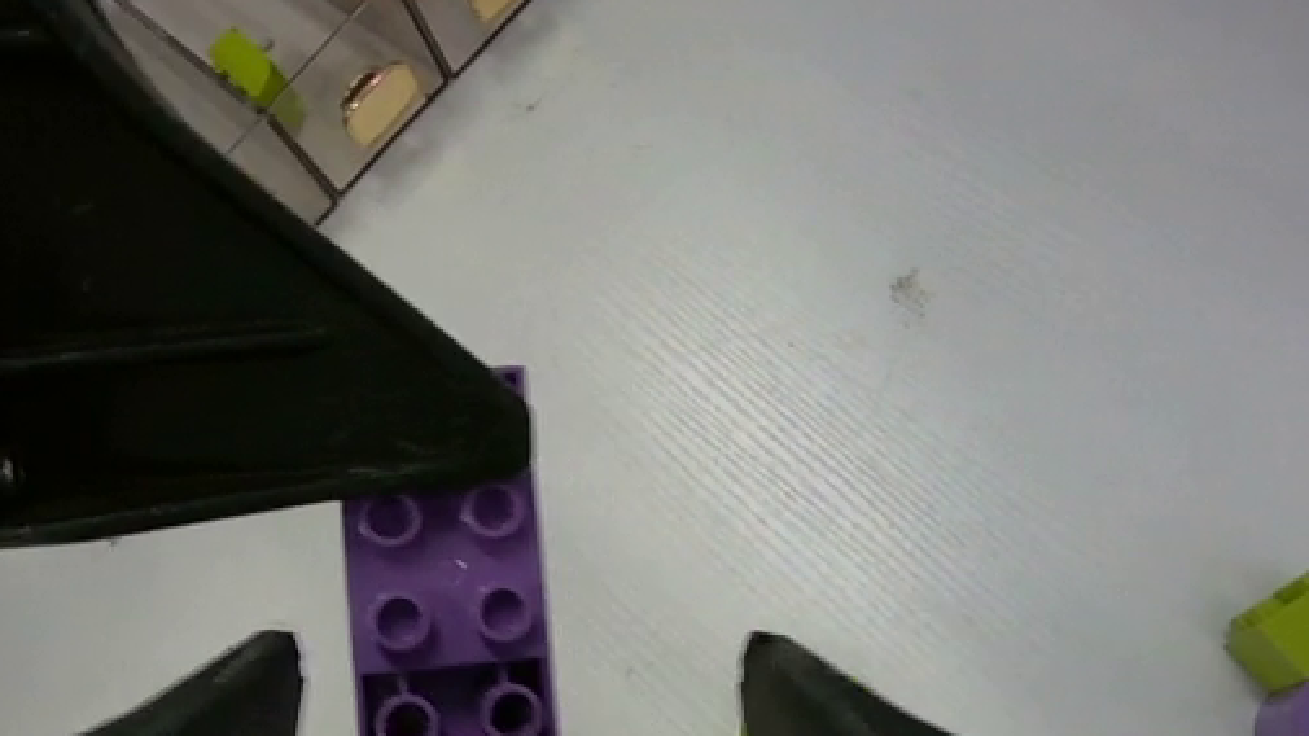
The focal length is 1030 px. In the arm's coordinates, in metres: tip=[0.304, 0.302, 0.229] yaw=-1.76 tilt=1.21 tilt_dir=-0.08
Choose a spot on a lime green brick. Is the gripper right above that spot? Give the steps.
Lime green brick: pixel (1294, 633)
Spot straight below the gripper: (546, 672)
Error right in the picture ≈ 0.169 m
Error up in the picture ≈ 0.031 m
Picture right, in the arm's axes = (cos(yaw), sin(yaw)) = (cos(-1.76), sin(-1.76)) = (-0.188, -0.982)
Picture up, in the arm's axes = (-sin(yaw), cos(yaw)) = (0.982, -0.188)
Move = error right × picture right + error up × picture up = 0.169 × (-0.188, -0.982) + 0.031 × (0.982, -0.188) = (-0.001, -0.172) m
New position = tip + move = (0.304, 0.302) + (-0.001, -0.172) = (0.303, 0.130) m
Distance to move = √((-0.001)² + (-0.172)²) = 0.172 m
Lined up (within 0.02 m)? 0.172 ≥ 0.02, so no
